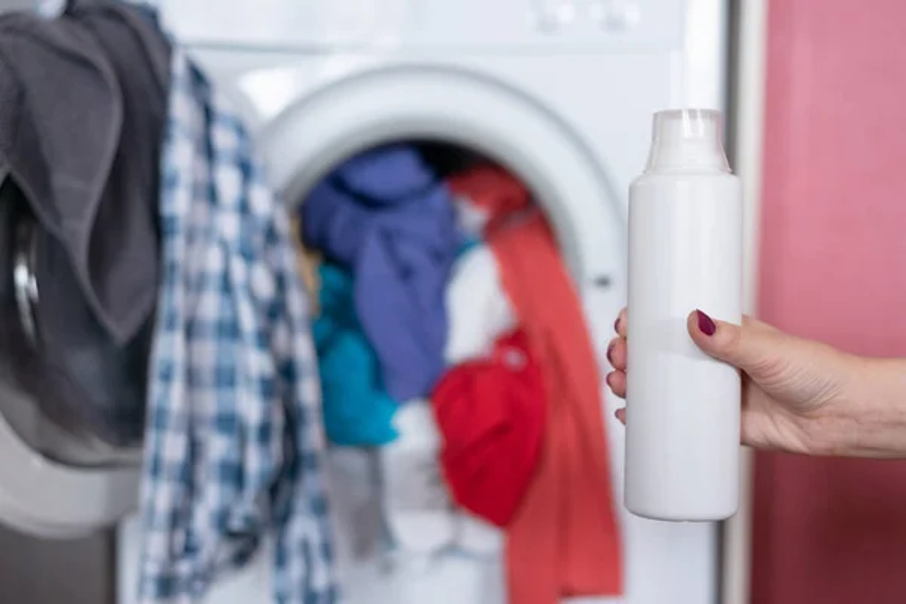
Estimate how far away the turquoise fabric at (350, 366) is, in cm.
108.4
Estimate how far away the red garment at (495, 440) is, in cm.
105.1
